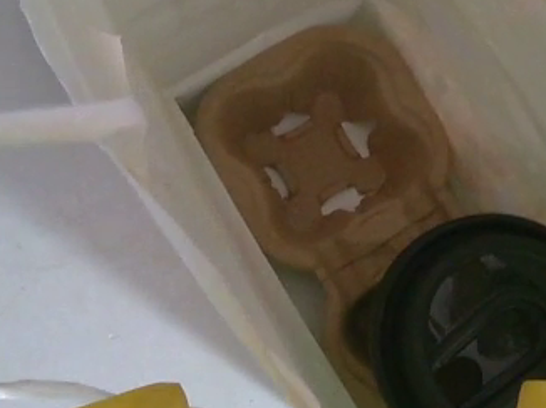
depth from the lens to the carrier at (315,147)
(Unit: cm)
approx. 34.9cm

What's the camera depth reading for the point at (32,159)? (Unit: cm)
approx. 34.5cm

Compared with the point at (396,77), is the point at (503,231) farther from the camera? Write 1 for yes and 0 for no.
0

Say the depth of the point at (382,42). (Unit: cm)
approx. 31.5cm

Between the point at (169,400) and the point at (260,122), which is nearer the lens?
the point at (169,400)

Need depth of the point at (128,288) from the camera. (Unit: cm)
approx. 33.8cm

